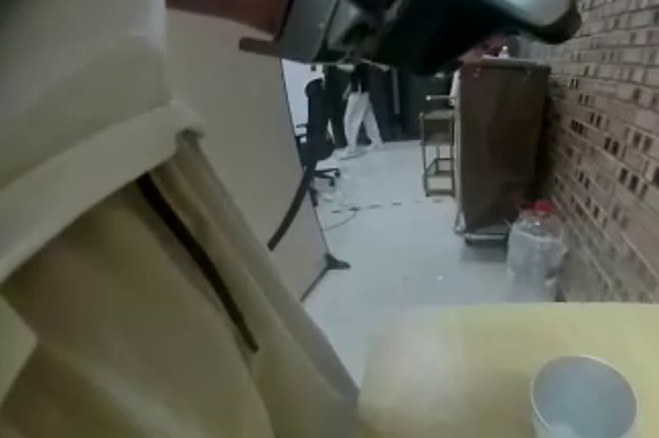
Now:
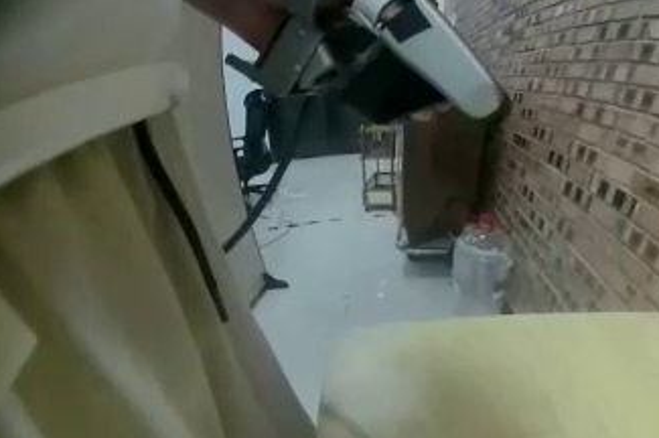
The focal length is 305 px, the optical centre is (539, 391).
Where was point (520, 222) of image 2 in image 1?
[575, 208]
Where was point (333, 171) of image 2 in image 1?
[395, 157]
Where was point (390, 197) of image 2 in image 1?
[449, 183]
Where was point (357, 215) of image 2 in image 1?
[418, 200]
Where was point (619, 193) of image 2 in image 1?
out of view
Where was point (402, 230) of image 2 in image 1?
[460, 215]
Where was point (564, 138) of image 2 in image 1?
[620, 125]
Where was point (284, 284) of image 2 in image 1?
[346, 265]
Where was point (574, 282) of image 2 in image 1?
[626, 272]
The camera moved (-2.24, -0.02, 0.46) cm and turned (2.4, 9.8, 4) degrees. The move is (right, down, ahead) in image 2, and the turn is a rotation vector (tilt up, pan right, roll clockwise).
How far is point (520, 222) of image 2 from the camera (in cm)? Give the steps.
Same point in image 1: (575, 208)
Lens distortion: too large to triangulate
Depth by eye ≈ 124.0 cm
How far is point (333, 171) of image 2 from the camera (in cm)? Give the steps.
Same point in image 1: (395, 157)
Lens distortion: too large to triangulate
Depth by eye ≈ 278.5 cm
